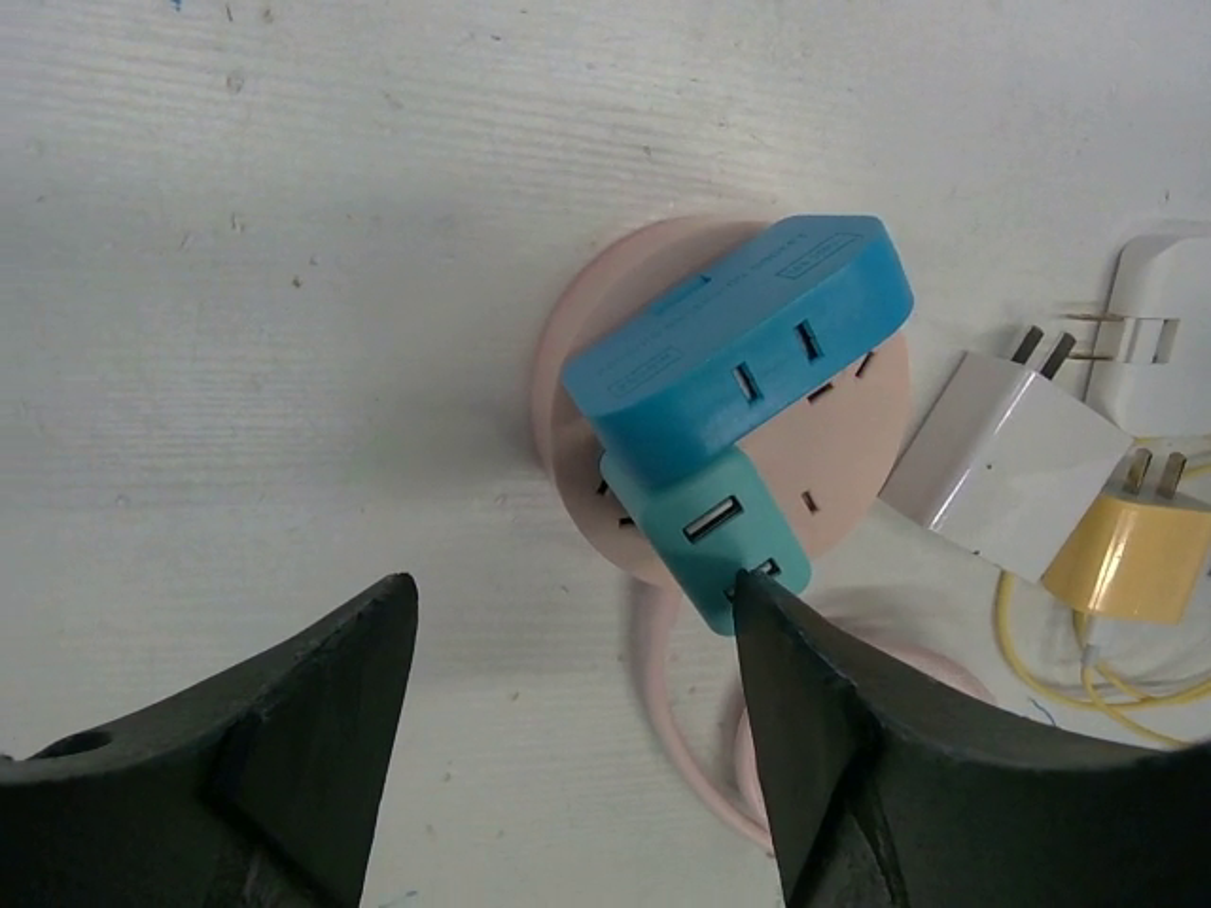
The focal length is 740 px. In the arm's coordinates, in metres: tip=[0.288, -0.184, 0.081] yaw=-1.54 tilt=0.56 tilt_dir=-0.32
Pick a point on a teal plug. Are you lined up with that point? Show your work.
Teal plug: at (704, 526)
Going straight down, the gripper lands at: (535, 471)
Gap right in the picture ≈ 0.024 m
Gap up in the picture ≈ 0.012 m (measured parallel to the ground, though from here the point appears below the landing spot)
Picture right, in the arm's axes = (cos(yaw), sin(yaw)) = (cos(-1.54), sin(-1.54)) = (0.031, -1.000)
Picture up, in the arm's axes = (-sin(yaw), cos(yaw)) = (1.000, 0.031)
Move = gap right * picture right + gap up * picture up = 0.024 * (0.031, -1.000) + 0.012 * (1.000, 0.031) = (0.013, -0.024) m
Goal = tip + move = (0.288, -0.184) + (0.013, -0.024) = (0.301, -0.208) m
Distance to move = sqrt(0.013^2 + (-0.024)^2) = 0.027 m
Lined up (within 0.02 m)? 0.027 >= 0.02, so no
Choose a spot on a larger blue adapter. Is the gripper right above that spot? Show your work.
Larger blue adapter: at (750, 330)
Going straight down, the gripper lands at: (535, 471)
Gap right in the picture ≈ 0.026 m
Gap up in the picture ≈ 0.052 m
Picture right, in the arm's axes = (cos(yaw), sin(yaw)) = (cos(-1.54), sin(-1.54)) = (0.031, -1.000)
Picture up, in the arm's axes = (-sin(yaw), cos(yaw)) = (1.000, 0.031)
Move = gap right * picture right + gap up * picture up = 0.026 * (0.031, -1.000) + 0.052 * (1.000, 0.031) = (0.053, -0.024) m
Goal = tip + move = (0.288, -0.184) + (0.053, -0.024) = (0.341, -0.208) m
Distance to move = sqrt(0.053^2 + (-0.024)^2) = 0.058 m
Lined up (within 0.02 m)? 0.058 >= 0.02, so no
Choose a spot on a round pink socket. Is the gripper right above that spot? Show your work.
Round pink socket: at (861, 447)
Going straight down, the gripper lands at: (535, 471)
Gap right in the picture ≈ 0.086 m
Gap up in the picture ≈ 0.010 m
Picture right, in the arm's axes = (cos(yaw), sin(yaw)) = (cos(-1.54), sin(-1.54)) = (0.031, -1.000)
Picture up, in the arm's axes = (-sin(yaw), cos(yaw)) = (1.000, 0.031)
Move = gap right * picture right + gap up * picture up = 0.086 * (0.031, -1.000) + 0.010 * (1.000, 0.031) = (0.013, -0.086) m
Goal = tip + move = (0.288, -0.184) + (0.013, -0.086) = (0.301, -0.270) m
Distance to move = sqrt(0.013^2 + (-0.086)^2) = 0.087 m
Lined up (within 0.02 m)? 0.087 >= 0.02, so no
